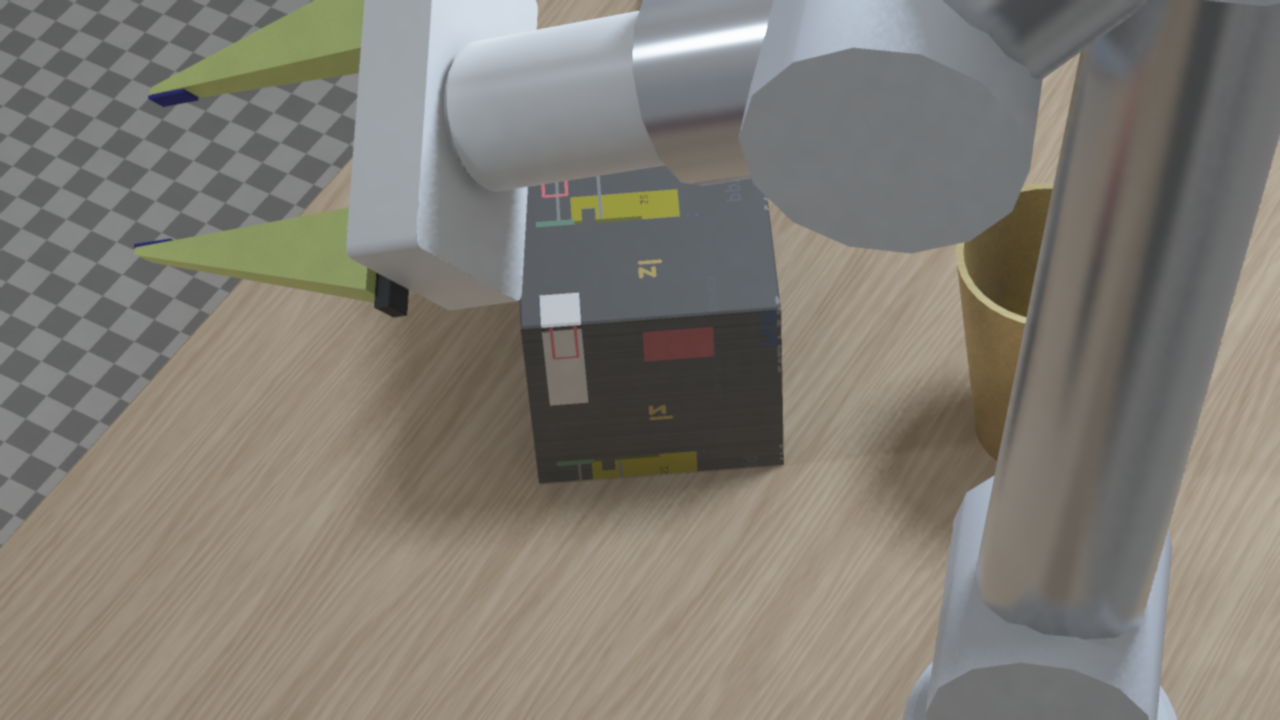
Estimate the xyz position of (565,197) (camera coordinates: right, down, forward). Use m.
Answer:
(-0.030, -0.066, 1.215)

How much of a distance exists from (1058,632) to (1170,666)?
6.86 inches

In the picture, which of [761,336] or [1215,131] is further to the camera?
[761,336]

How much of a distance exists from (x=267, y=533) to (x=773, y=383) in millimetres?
219

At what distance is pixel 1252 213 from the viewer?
868mm

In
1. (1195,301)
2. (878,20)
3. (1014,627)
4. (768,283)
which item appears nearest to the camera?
(878,20)

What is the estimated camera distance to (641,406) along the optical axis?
121.2 centimetres

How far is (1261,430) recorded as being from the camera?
4.093 feet

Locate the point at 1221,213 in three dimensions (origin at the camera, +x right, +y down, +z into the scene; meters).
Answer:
(0.166, -0.042, 0.855)

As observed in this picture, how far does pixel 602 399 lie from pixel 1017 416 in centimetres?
28.2

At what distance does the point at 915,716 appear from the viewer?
1123mm

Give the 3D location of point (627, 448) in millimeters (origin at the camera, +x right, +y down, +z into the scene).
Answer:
(-5, 36, 1232)

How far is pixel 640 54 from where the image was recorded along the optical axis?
0.846 meters

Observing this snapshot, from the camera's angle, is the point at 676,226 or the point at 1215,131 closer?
the point at 1215,131

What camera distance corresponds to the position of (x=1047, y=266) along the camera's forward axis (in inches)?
35.65

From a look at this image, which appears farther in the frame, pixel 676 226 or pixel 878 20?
pixel 676 226

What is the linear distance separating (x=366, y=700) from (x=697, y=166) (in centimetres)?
39.8

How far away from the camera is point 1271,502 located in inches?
48.16

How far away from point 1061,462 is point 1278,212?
41.6 centimetres

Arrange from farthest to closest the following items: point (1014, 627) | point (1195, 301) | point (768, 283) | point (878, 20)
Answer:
point (768, 283) > point (1014, 627) > point (1195, 301) > point (878, 20)

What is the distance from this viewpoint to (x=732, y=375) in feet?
3.939

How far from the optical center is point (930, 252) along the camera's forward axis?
4.332ft

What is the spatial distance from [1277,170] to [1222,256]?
1.602ft
